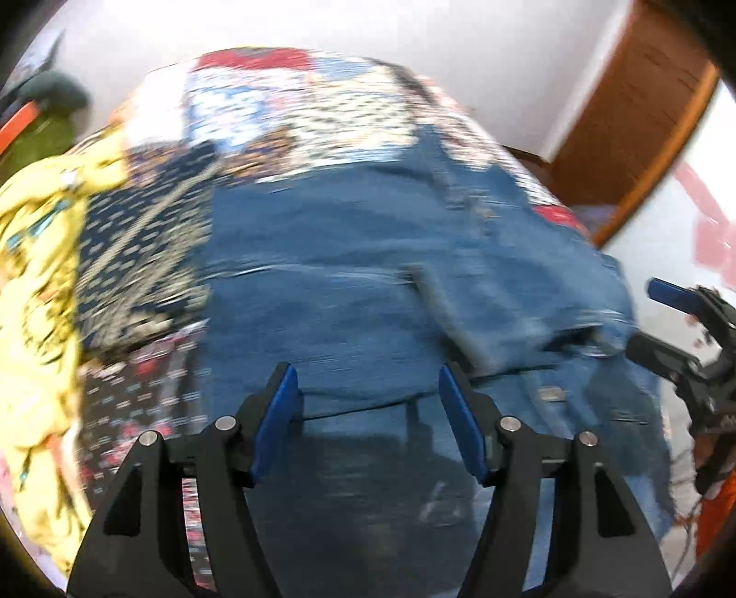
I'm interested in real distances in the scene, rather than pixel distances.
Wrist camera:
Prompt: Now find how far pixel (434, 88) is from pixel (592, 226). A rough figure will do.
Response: ~1239 mm

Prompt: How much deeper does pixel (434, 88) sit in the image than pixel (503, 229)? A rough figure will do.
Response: ~308 mm

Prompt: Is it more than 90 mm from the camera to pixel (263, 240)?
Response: Yes

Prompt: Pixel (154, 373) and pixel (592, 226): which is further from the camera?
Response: Pixel (592, 226)

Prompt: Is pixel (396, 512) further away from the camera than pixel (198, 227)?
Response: No

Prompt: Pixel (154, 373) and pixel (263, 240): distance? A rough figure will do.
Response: ~138 mm

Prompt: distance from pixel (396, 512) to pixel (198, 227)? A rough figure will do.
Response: ~277 mm

